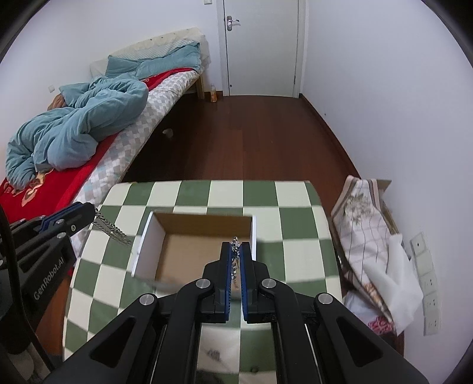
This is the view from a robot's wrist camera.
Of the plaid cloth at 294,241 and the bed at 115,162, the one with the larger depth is the bed.
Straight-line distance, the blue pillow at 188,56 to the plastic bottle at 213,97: 0.61 m.
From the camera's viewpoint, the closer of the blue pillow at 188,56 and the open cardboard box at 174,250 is the open cardboard box.
